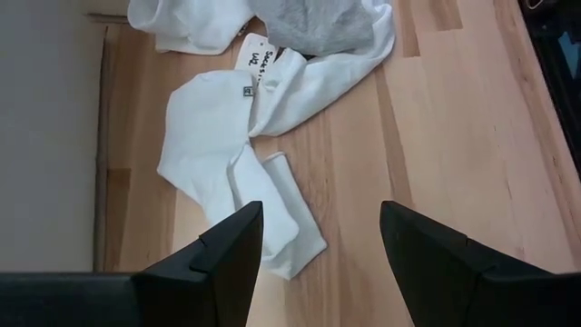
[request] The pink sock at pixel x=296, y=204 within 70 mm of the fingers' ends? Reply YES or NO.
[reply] I can't spot any pink sock.
